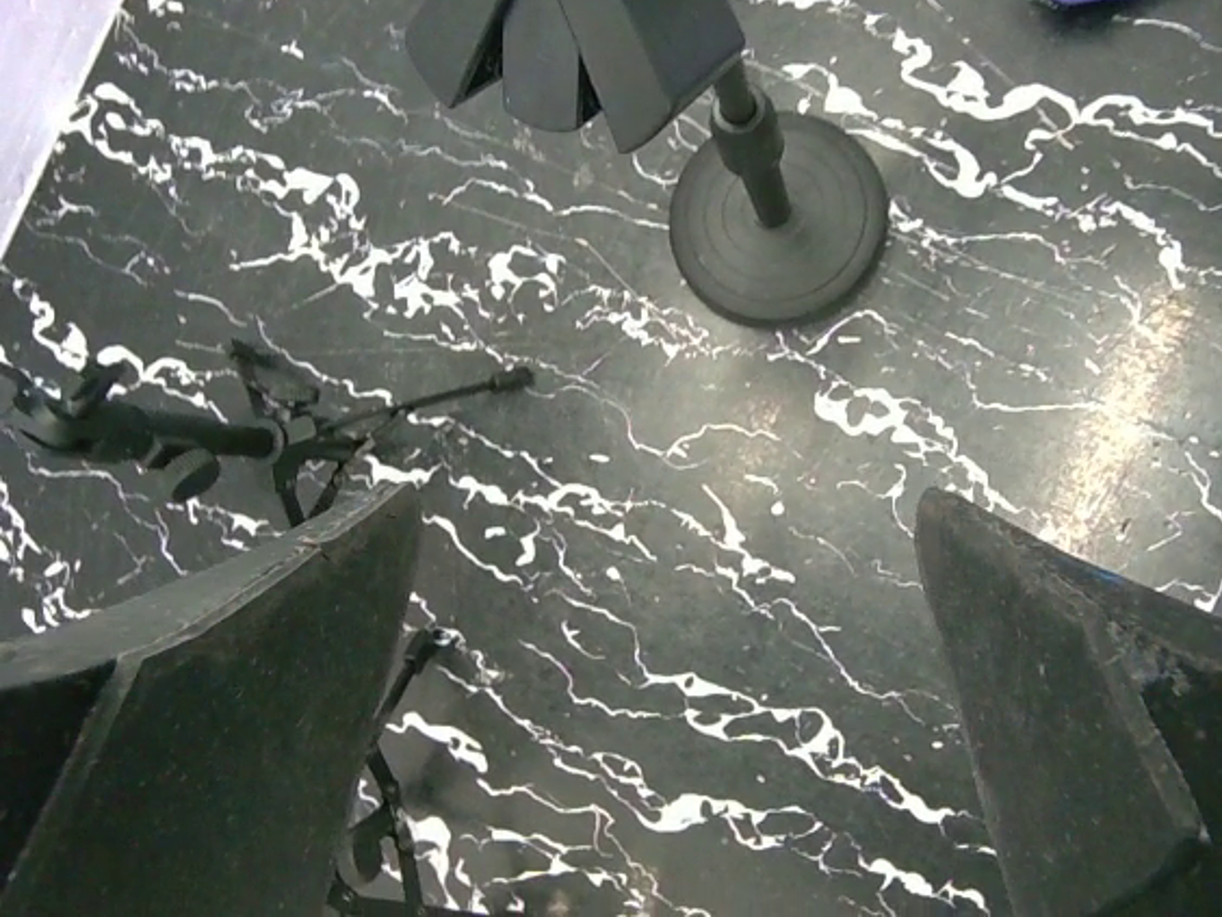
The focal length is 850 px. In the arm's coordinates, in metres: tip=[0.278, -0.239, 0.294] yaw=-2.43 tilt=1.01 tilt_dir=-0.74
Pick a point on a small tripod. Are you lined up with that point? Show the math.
Small tripod: pixel (94, 428)
Spot straight below the gripper: (777, 509)
Offset right in the picture ≈ -0.217 m
Offset up in the picture ≈ 0.025 m
Picture right, in the arm's axes = (cos(yaw), sin(yaw)) = (cos(-2.43), sin(-2.43)) = (-0.757, -0.653)
Picture up, in the arm's axes = (-sin(yaw), cos(yaw)) = (0.653, -0.757)
Move = offset right · picture right + offset up · picture up = -0.217 · (-0.757, -0.653) + 0.025 · (0.653, -0.757) = (0.181, 0.123) m
New position = tip + move = (0.278, -0.239) + (0.181, 0.123) = (0.459, -0.116) m
Length of the move = √(0.181² + 0.123²) = 0.219 m
Lined up (within 0.02 m)? 0.219 ≥ 0.02, so no
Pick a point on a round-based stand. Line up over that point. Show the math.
Round-based stand: pixel (763, 276)
Spot straight below the gripper: (777, 509)
Offset right in the picture ≈ -0.006 m
Offset up in the picture ≈ 0.117 m
Picture right, in the arm's axes = (cos(yaw), sin(yaw)) = (cos(-2.43), sin(-2.43)) = (-0.757, -0.653)
Picture up, in the arm's axes = (-sin(yaw), cos(yaw)) = (0.653, -0.757)
Move = offset right · picture right + offset up · picture up = -0.006 · (-0.757, -0.653) + 0.117 · (0.653, -0.757) = (0.081, -0.085) m
New position = tip + move = (0.278, -0.239) + (0.081, -0.085) = (0.359, -0.324) m
Length of the move = √(0.081² + (-0.085)²) = 0.117 m
Lined up before moving (within 0.02 m)? 0.117 ≥ 0.02, so no
